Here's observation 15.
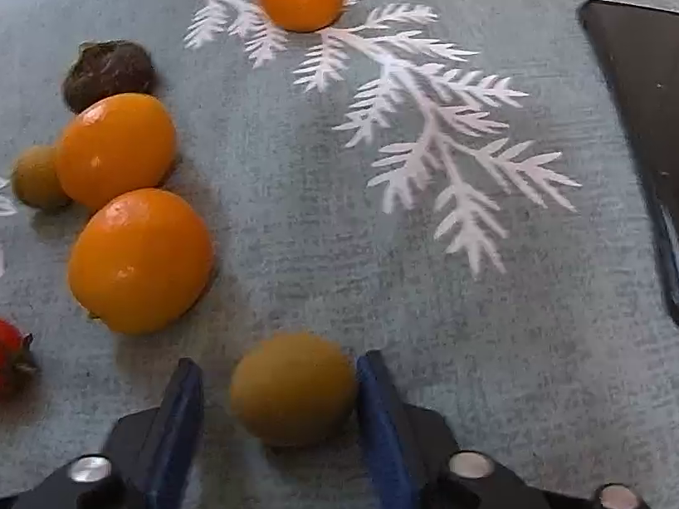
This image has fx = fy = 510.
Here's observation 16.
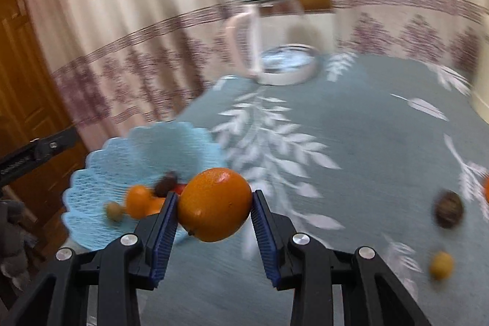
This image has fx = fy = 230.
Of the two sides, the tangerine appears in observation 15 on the left.
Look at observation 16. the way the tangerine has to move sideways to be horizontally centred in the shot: right.
